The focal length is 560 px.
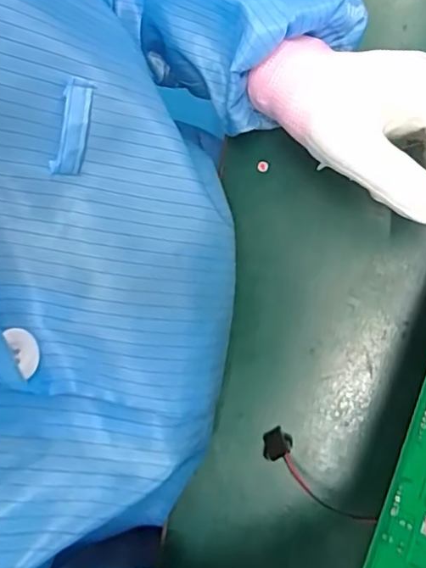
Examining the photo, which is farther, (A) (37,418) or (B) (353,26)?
(B) (353,26)

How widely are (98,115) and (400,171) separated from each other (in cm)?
13.3

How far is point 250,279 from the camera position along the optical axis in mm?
338

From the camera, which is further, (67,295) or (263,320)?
(263,320)

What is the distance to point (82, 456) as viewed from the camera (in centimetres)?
26.9

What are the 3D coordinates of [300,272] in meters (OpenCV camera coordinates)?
(0.052, -0.008, 0.333)

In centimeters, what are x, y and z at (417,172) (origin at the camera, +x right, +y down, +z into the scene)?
(9.3, -5.0, 24.3)

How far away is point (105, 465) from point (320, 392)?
0.12 metres

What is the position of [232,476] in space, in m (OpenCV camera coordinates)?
(0.014, 0.095, 0.332)

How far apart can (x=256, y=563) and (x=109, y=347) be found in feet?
0.51

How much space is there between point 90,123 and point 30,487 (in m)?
0.14

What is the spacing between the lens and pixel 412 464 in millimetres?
240

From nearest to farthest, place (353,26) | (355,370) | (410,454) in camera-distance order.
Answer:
1. (410,454)
2. (353,26)
3. (355,370)

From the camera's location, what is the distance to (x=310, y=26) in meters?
0.26

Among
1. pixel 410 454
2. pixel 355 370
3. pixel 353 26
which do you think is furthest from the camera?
pixel 355 370

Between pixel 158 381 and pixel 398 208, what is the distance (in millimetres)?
126

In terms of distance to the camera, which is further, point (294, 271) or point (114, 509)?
point (294, 271)

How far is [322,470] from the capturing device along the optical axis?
0.32m

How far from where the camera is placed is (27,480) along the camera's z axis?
26.1 cm

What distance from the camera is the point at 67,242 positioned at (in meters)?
0.24

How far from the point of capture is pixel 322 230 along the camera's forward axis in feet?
1.09

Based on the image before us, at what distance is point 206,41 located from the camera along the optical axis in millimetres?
277

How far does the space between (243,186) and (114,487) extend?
0.547 ft
